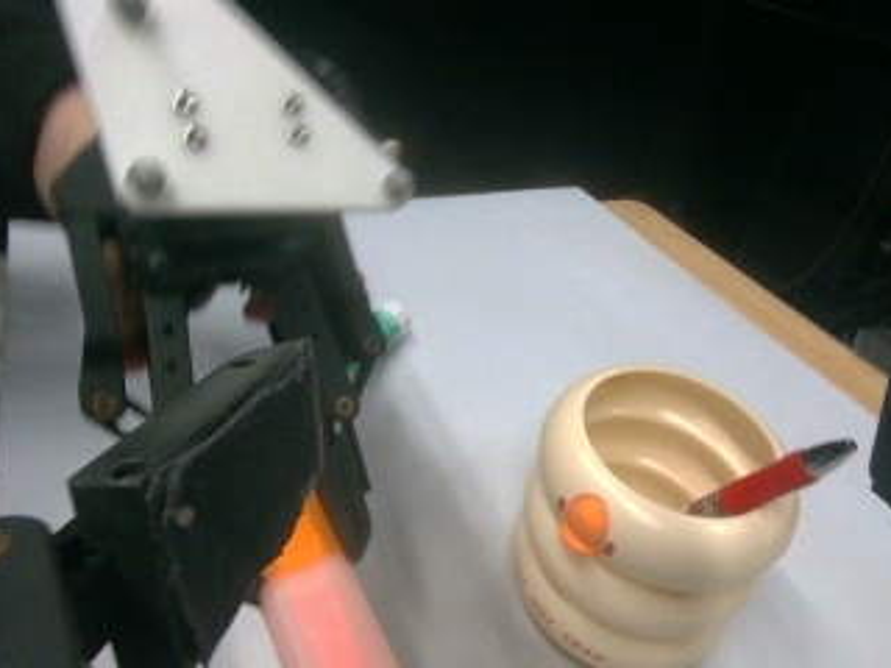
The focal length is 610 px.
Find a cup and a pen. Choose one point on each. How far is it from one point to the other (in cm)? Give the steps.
Cup: pixel (636, 571), depth ≈ 20.6 cm
Pen: pixel (803, 466), depth ≈ 19.1 cm
Difference in the image plane ≈ 6.4 cm
Depth difference = 20.6 - 19.1 = 1.5 cm
Total distance = √(difference in the image plane² + depth difference²) = √(6.4² + 1.5²) = 6.6 cm
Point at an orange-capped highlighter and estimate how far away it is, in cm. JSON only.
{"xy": [318, 616], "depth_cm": 16.7}
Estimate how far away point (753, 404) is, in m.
0.423
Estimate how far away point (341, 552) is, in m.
0.186
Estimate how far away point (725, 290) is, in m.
0.591
